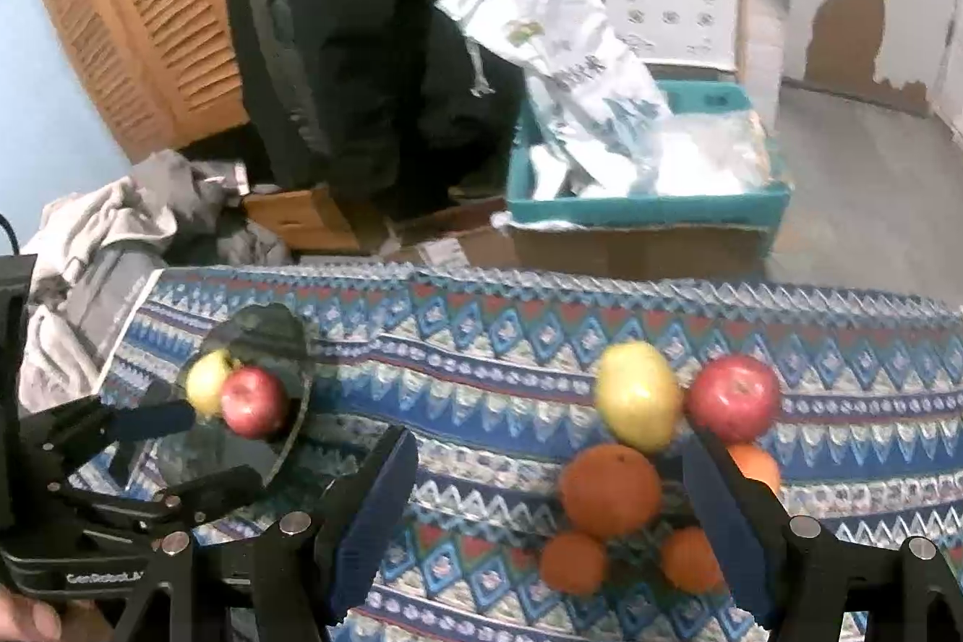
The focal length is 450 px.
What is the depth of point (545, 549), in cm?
26.7
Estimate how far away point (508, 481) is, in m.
0.33
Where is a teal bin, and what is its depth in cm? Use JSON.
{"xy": [757, 211], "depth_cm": 48.8}
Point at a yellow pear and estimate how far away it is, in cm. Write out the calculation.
Pixel: (637, 387)
Endpoints: (610, 345), (665, 447)
Apparent span = sqrt((665 - 610)**2 + (447 - 345)**2) = 116 px
True span ~ 8.2 cm
Depth = focal length * true span / apparent span = 450 * 8.2 / 116 = 31.8 cm
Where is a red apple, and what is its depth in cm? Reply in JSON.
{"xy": [733, 397], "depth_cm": 28.4}
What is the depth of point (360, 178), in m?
0.61
